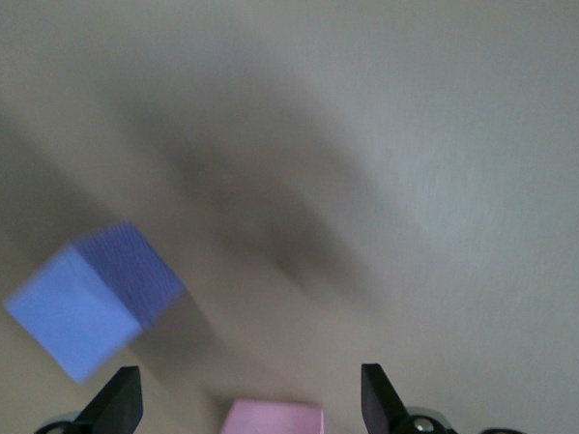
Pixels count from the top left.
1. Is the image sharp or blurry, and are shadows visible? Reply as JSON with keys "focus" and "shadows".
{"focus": "blurry", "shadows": true}
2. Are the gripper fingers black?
Yes, they're black.
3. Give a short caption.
Gripper above colored blocks
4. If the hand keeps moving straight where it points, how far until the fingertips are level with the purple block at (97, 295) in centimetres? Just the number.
3.8
